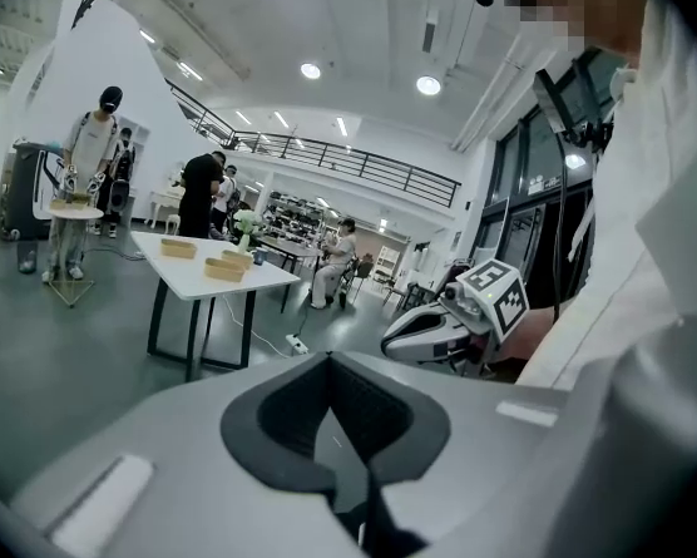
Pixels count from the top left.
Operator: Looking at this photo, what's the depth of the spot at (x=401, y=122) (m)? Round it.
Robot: approx. 3.9 m
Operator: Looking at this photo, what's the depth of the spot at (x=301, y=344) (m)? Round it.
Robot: approx. 1.7 m
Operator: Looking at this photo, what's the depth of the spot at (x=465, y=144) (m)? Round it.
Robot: approx. 3.6 m
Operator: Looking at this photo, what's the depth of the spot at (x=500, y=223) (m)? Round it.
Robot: approx. 2.9 m
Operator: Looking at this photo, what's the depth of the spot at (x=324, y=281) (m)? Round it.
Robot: approx. 2.9 m
